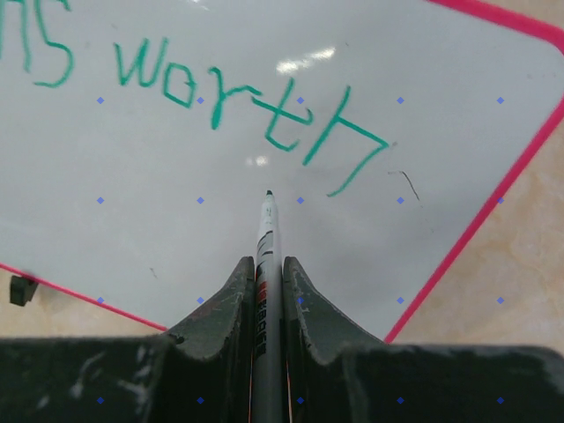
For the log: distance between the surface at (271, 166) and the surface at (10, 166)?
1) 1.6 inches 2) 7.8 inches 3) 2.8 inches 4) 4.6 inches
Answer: 2
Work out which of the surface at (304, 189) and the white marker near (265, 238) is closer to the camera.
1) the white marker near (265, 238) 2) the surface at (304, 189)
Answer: 1
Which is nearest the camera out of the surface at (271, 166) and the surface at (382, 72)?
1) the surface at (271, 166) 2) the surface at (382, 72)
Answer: 2
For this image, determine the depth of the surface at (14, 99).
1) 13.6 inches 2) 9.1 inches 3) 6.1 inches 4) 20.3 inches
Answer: 2
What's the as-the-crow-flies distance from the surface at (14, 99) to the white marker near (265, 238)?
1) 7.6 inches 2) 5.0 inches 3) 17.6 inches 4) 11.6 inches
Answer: 1
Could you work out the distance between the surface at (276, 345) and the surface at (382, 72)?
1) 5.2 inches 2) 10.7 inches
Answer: 1
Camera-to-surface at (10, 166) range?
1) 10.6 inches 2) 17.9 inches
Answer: 1
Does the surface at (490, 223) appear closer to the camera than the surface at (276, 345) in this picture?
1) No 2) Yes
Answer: 1
